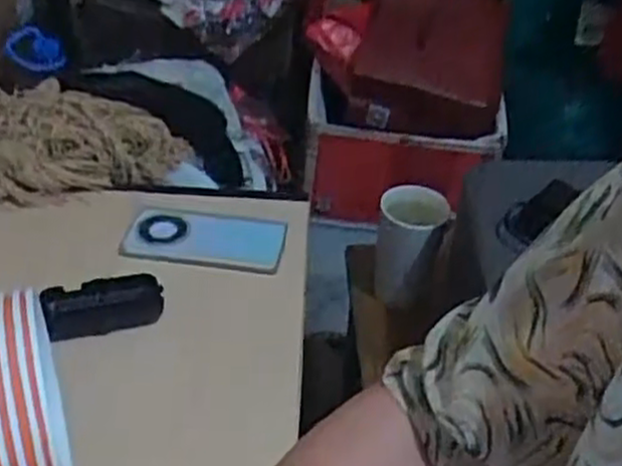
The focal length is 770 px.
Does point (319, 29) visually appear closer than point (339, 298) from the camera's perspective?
No

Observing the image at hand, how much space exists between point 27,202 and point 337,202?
2.374 feet

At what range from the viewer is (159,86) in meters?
1.34

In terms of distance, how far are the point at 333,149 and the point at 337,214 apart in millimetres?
128

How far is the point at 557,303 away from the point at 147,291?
44.4 cm

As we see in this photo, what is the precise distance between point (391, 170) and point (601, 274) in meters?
1.14

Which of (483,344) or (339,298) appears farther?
(339,298)

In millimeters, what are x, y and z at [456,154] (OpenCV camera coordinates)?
(272, -147, 1446)

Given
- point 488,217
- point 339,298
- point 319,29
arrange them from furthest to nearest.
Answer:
point 319,29 > point 339,298 > point 488,217

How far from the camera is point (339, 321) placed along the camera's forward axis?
1.53 meters

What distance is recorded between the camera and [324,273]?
58.93 inches

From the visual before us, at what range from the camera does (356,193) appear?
146.6 centimetres

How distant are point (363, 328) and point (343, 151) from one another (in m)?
0.49

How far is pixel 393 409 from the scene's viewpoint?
423mm

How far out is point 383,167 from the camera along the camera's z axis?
1456 mm

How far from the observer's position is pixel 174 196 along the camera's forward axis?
87.1 cm

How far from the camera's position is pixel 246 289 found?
0.78 m

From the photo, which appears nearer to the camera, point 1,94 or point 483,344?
point 483,344

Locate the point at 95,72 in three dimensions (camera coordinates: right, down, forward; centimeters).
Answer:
(-37.2, -27.7, 133.3)

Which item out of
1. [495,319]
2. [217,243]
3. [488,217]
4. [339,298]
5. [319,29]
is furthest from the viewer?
[319,29]

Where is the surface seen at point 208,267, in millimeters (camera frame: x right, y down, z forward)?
(-104, 35, 782)

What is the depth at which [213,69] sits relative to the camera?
142.5 centimetres

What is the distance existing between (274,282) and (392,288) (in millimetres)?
265
